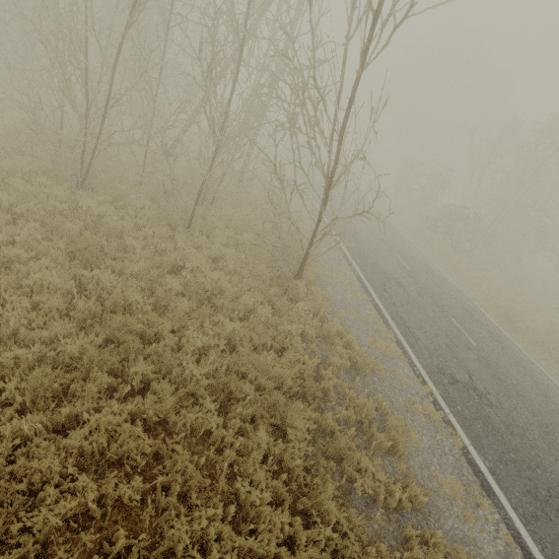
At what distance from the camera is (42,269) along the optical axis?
238 inches

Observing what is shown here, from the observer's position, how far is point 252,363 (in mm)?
6764

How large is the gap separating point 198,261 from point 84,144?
204 inches

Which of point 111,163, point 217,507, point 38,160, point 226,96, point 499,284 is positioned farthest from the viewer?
point 226,96

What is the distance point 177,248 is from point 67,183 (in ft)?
11.5

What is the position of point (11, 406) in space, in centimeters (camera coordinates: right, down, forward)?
(-365, 173, 426)

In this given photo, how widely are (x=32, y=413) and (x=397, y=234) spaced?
2046cm

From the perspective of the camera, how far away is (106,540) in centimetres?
400

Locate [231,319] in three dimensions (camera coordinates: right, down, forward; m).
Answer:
(-1.22, 1.01, 7.95)

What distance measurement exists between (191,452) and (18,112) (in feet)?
47.1

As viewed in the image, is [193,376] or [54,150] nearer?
[193,376]

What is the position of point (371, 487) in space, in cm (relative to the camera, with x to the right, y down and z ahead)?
(161, 367, 573)

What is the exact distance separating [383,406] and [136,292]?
618cm

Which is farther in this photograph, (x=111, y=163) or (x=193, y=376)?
(x=111, y=163)

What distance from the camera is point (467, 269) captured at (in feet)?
66.0

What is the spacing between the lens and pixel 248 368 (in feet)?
21.7

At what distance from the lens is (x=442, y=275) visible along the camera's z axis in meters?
17.5

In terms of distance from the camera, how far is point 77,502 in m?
3.96

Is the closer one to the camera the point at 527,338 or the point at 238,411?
the point at 238,411

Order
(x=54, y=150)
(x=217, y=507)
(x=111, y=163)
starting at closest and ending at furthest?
(x=217, y=507) < (x=54, y=150) < (x=111, y=163)

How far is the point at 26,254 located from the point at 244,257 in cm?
558

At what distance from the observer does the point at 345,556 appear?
4953 millimetres
